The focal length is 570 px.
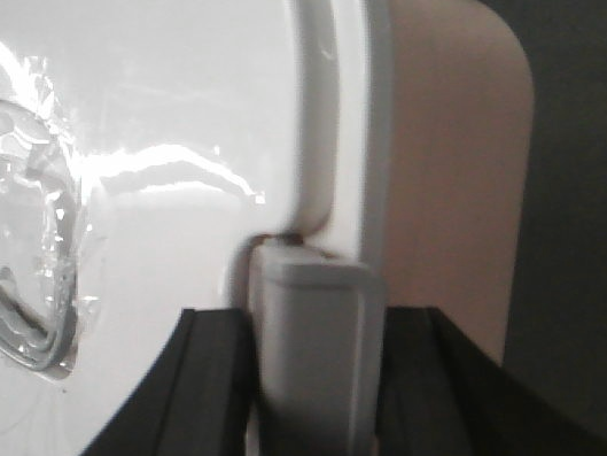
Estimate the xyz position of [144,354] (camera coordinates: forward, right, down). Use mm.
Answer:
(166, -46, 36)

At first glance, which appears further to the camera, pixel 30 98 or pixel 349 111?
pixel 30 98

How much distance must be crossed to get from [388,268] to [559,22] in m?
0.557

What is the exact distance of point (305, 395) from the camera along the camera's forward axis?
91 mm

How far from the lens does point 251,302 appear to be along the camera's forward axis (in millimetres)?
101

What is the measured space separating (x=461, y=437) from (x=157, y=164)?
97 mm

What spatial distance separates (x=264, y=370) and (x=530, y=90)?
100 millimetres

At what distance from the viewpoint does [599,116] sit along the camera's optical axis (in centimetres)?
48.8

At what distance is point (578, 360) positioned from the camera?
407 mm

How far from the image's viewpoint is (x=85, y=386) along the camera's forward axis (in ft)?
0.630

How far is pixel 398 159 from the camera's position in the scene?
11.1cm

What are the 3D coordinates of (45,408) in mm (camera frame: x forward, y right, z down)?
(219, -96, 67)

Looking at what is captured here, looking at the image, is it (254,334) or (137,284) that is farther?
(137,284)

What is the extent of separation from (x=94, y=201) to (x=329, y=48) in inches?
3.76

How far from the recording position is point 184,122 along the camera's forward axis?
0.130 metres

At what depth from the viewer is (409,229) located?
0.387ft

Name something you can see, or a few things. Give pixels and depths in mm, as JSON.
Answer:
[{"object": "grey clip", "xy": [319, 293], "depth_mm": 88}, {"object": "bin", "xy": [144, 86], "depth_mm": 138}]

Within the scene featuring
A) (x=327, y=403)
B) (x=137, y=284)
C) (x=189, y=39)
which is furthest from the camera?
(x=137, y=284)
